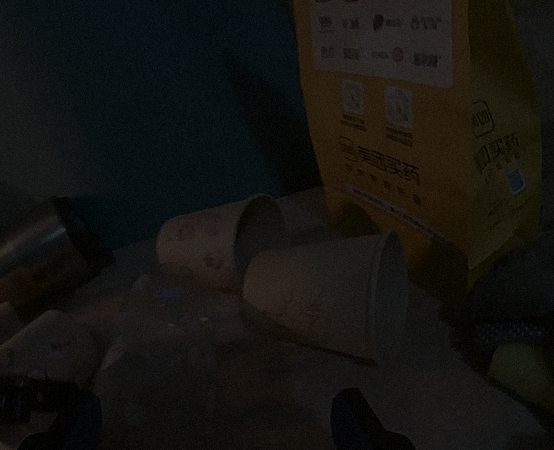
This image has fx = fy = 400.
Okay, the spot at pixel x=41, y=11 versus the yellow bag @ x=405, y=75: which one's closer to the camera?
The yellow bag @ x=405, y=75
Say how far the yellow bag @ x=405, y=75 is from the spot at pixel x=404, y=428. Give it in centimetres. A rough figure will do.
Around 18 cm
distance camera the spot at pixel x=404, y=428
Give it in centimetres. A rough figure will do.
Around 18 cm
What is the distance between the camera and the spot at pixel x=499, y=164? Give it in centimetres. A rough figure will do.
Around 20 cm
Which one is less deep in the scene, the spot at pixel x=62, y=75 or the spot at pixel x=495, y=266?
The spot at pixel x=495, y=266
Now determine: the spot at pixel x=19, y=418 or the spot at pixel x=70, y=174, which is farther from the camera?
The spot at pixel x=70, y=174
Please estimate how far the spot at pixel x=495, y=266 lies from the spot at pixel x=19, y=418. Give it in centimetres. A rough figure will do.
Around 26 cm
